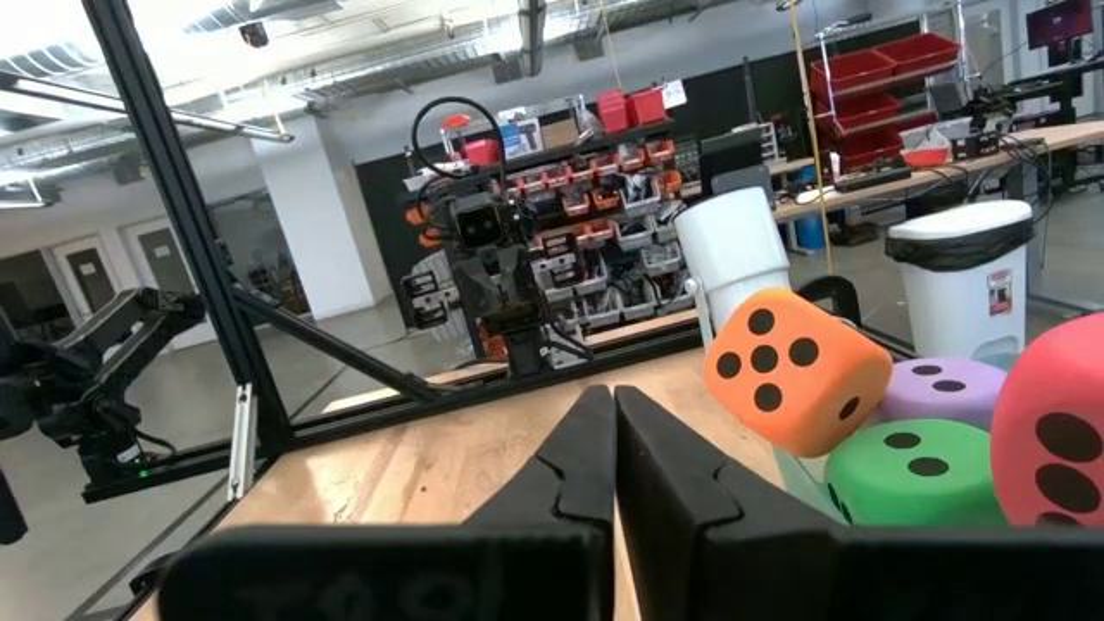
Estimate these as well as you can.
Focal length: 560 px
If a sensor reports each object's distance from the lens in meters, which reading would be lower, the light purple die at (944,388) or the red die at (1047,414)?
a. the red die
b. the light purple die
a.
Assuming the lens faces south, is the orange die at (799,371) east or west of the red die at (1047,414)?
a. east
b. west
a.
